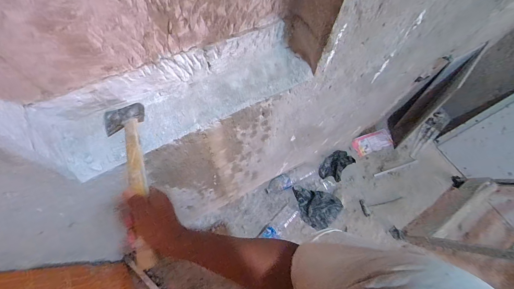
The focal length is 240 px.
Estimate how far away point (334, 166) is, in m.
1.444
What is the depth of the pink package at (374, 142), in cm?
157.2
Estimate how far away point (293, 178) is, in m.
1.355
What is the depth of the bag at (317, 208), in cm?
136.4
